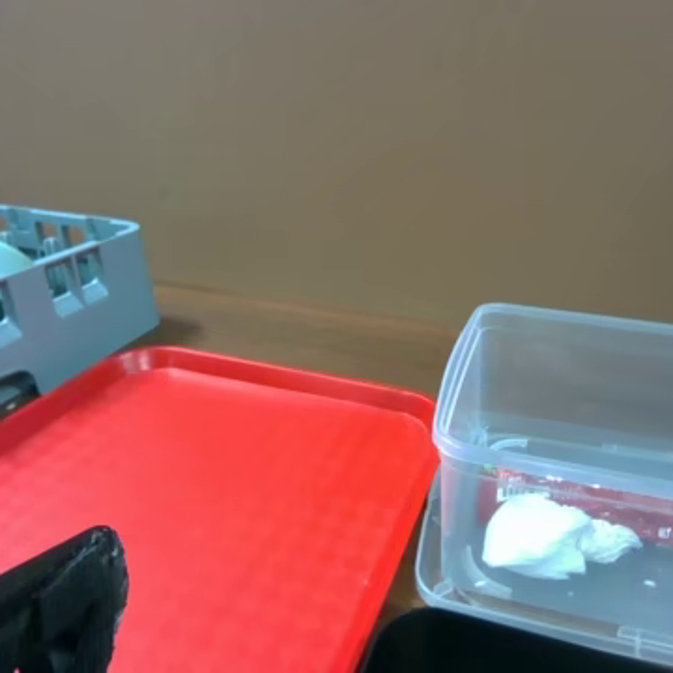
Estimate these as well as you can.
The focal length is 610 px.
How far away is the red tray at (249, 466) from the hand's fingertips? Round it.
Answer:
Looks like 33 centimetres.
